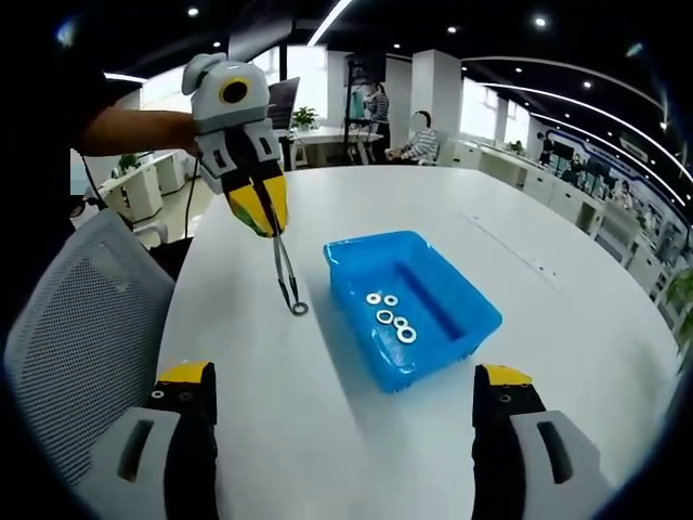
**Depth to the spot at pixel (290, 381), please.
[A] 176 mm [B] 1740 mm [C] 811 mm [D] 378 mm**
A

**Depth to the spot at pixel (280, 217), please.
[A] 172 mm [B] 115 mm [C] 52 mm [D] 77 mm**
A

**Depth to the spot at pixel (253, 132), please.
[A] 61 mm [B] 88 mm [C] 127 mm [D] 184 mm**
D

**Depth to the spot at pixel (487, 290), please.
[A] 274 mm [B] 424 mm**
A

